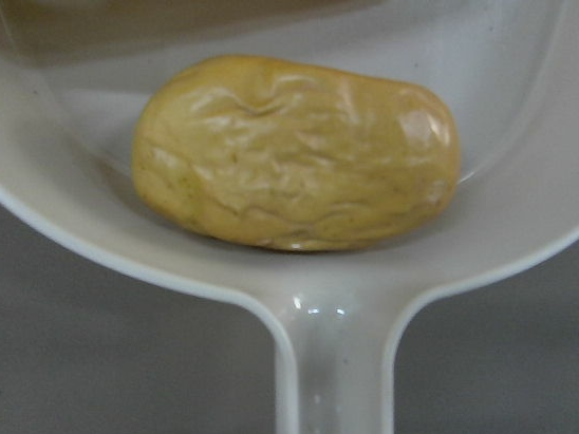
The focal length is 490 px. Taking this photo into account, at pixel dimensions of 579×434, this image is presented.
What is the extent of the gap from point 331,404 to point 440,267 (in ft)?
0.158

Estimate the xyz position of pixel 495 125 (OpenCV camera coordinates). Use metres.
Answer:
(0.080, -0.036, 0.191)

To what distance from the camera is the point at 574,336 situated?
24.7 centimetres

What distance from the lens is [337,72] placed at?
0.135m

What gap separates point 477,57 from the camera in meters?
0.196

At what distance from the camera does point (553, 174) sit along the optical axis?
0.522 feet

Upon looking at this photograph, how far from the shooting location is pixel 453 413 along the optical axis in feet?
0.784

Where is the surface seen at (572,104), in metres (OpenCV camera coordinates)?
(0.099, -0.040, 0.172)

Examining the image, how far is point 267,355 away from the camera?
0.687ft

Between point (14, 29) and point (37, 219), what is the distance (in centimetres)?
8.4

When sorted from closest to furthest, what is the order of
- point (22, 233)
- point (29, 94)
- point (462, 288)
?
point (462, 288), point (29, 94), point (22, 233)

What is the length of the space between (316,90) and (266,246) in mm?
45

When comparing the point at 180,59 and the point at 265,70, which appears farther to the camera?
the point at 180,59

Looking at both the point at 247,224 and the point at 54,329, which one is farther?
the point at 54,329

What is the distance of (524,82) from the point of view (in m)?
0.190

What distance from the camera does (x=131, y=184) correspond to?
164mm

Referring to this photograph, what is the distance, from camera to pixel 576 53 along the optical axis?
17.8 cm

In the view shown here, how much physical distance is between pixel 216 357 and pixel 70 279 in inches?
2.57

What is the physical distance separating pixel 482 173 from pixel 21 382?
0.193 metres

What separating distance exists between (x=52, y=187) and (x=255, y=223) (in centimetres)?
5.3

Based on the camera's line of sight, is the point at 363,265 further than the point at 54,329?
No

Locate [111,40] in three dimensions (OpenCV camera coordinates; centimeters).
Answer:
(-6.0, -6.0, 16.8)

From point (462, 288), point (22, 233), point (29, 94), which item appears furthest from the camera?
point (22, 233)
